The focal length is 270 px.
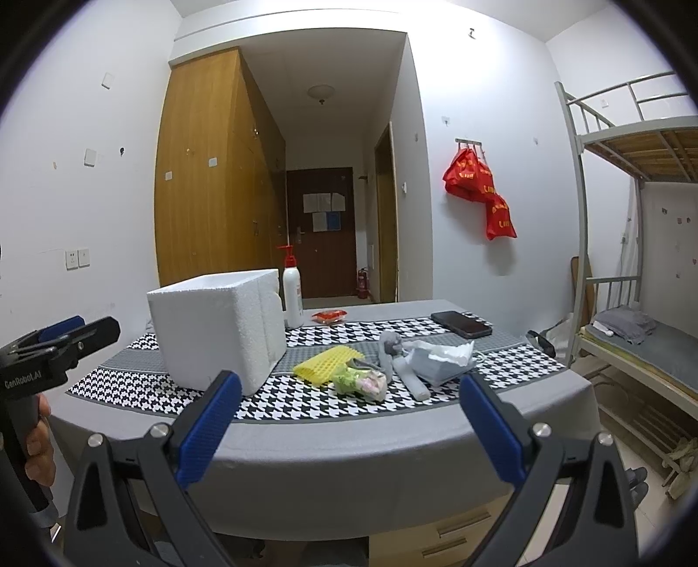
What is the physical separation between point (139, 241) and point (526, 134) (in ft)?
9.288

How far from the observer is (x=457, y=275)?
1598 mm

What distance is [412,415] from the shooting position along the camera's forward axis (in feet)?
0.989

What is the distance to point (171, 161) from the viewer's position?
1.377 m

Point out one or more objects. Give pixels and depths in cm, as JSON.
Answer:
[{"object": "grey sock", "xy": [412, 381], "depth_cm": 36.2}, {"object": "crumpled pale cloth", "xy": [441, 355], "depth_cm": 34.1}]

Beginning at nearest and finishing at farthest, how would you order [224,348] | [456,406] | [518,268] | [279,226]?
[456,406], [224,348], [518,268], [279,226]

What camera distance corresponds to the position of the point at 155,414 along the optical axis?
282 millimetres

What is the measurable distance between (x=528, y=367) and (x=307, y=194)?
4055 mm

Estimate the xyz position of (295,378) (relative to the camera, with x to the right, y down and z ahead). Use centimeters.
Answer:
(-8.5, 13.0, 40.6)

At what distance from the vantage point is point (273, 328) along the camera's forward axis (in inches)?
17.56

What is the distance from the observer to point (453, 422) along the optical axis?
27.7 centimetres

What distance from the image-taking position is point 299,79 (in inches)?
75.88

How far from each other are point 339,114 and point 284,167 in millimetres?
1264

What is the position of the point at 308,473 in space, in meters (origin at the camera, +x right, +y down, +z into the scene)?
(-0.043, 0.186, 0.236)

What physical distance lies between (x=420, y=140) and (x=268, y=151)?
1.871m

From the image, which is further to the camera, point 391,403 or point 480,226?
point 480,226

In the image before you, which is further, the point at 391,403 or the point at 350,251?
the point at 350,251

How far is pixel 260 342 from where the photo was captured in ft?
1.262
